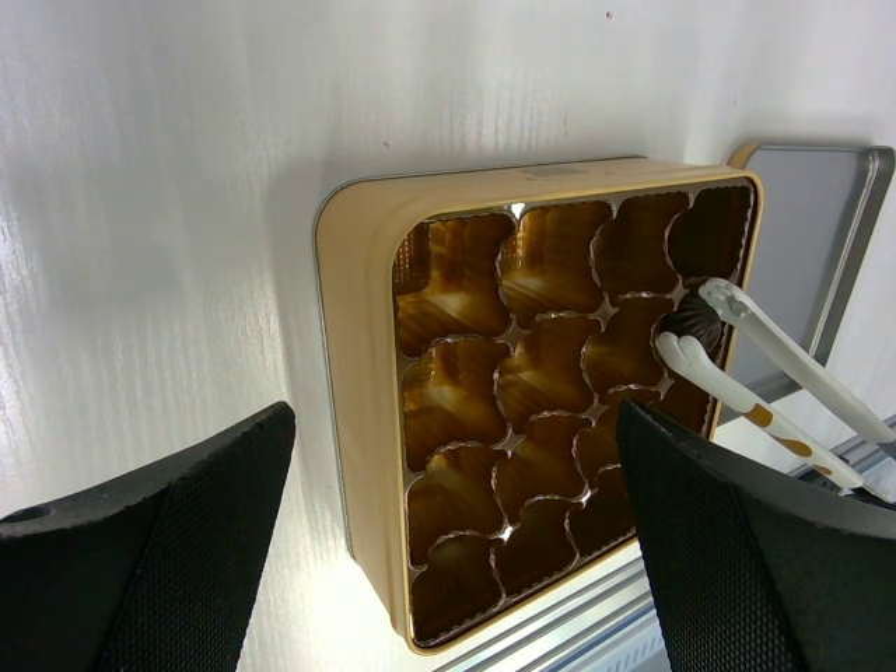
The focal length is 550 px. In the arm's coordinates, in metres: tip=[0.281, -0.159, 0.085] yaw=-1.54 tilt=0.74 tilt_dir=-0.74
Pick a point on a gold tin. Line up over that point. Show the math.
Gold tin: at (496, 300)
Spot straight below the gripper: (411, 377)
Gap right in the picture ≈ 0.038 m
Gap up in the picture ≈ 0.015 m
Picture right, in the arm's axes = (cos(yaw), sin(yaw)) = (cos(-1.54), sin(-1.54)) = (0.031, -1.000)
Picture up, in the arm's axes = (-sin(yaw), cos(yaw)) = (1.000, 0.031)
Move = gap right × picture right + gap up × picture up = 0.038 × (0.031, -1.000) + 0.015 × (1.000, 0.031) = (0.016, -0.038) m
Target = tip + move = (0.281, -0.159) + (0.016, -0.038) = (0.297, -0.197) m
Distance to move = √(0.016² + (-0.038)²) = 0.041 m
Lined up before moving (within 0.02 m)? 0.041 ≥ 0.02, so no
